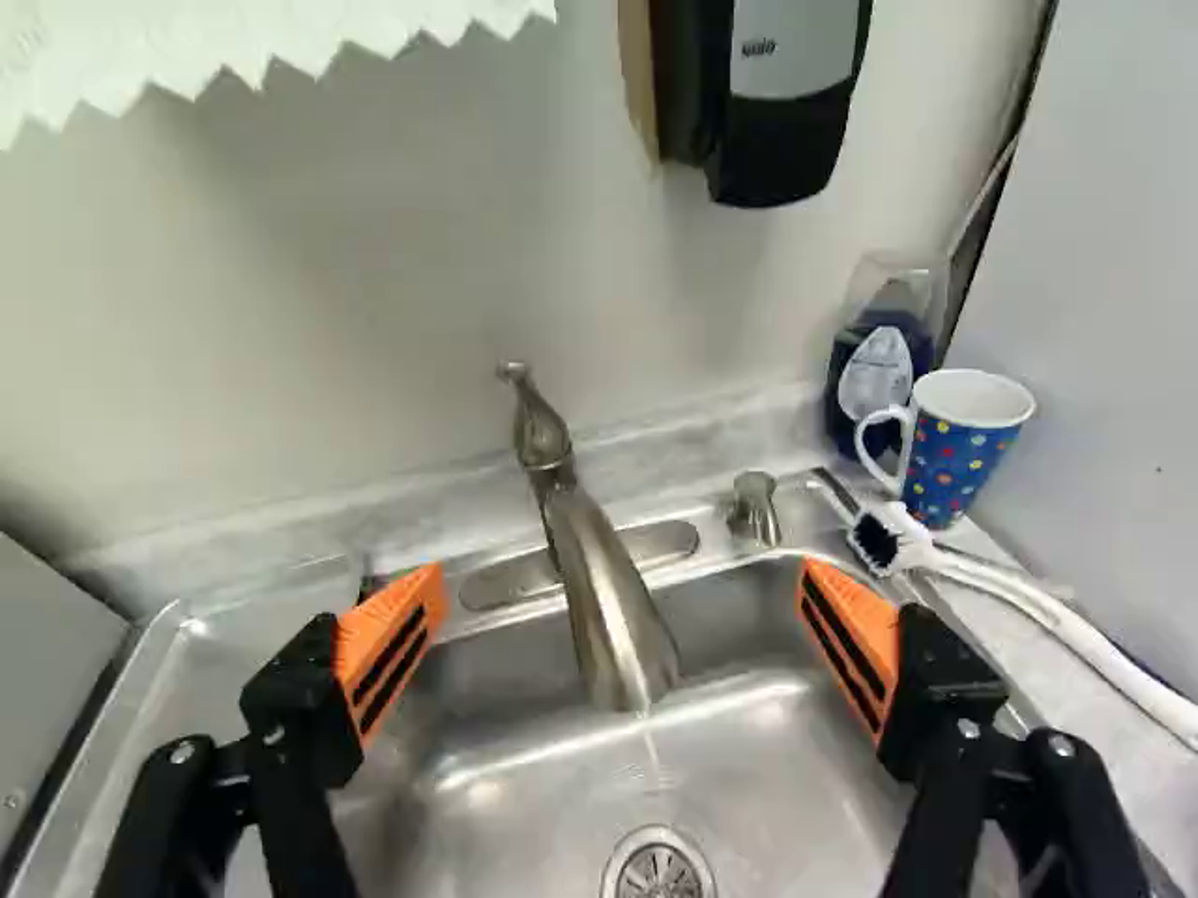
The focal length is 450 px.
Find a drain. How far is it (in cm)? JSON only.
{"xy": [656, 861], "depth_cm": 45.8}
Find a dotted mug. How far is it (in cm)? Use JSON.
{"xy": [963, 421], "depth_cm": 36.2}
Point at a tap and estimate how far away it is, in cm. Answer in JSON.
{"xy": [626, 650], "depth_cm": 21.3}
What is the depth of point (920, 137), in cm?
38.2
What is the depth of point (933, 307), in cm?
39.0
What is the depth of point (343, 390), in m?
0.422
